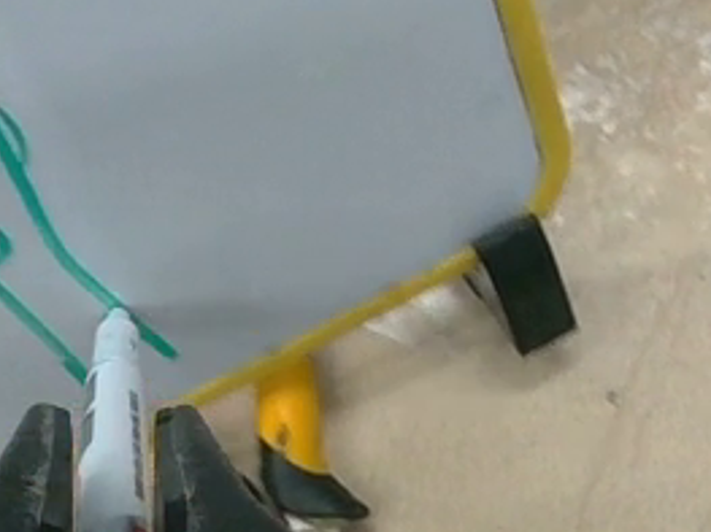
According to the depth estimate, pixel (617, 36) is 28.0 cm from the camera.
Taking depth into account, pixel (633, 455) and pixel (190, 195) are 11.0 cm apart.
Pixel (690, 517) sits 24.5 cm from the camera.
